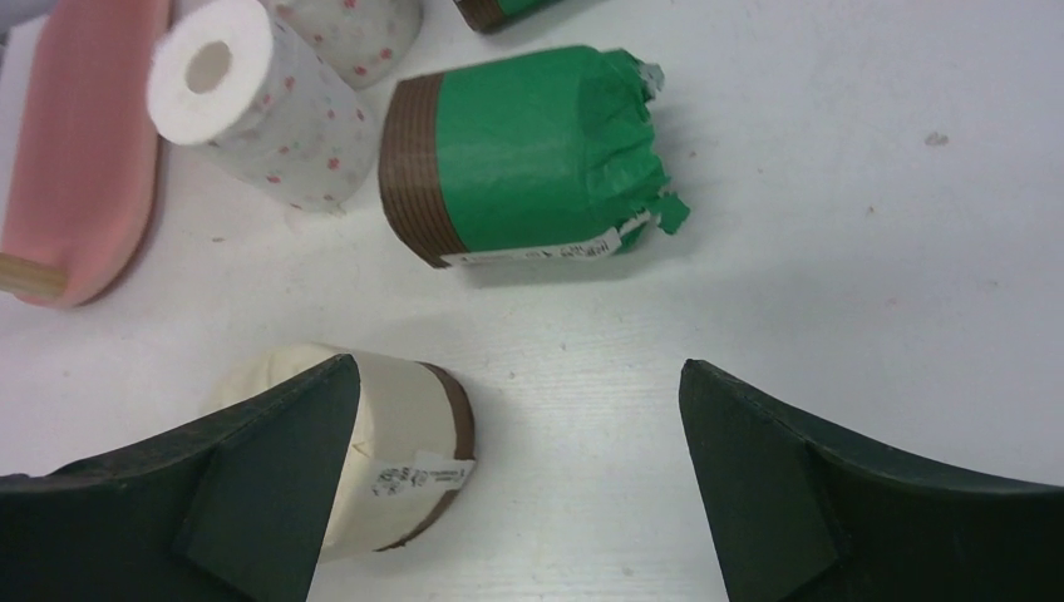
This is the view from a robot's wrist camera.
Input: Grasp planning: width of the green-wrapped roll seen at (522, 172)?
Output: 14.5 centimetres.
